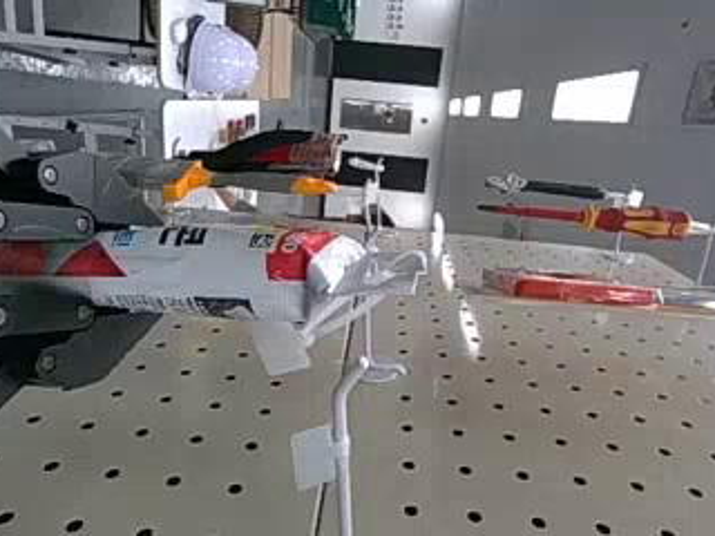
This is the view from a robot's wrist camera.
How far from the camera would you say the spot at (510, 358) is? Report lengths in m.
0.358m
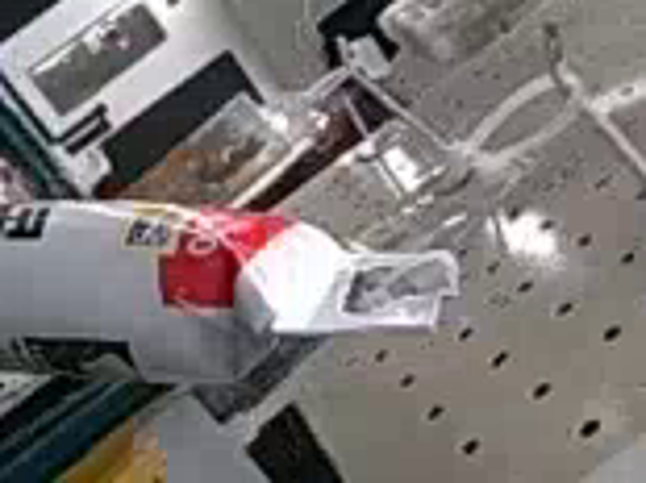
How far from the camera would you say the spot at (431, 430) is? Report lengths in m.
0.303m
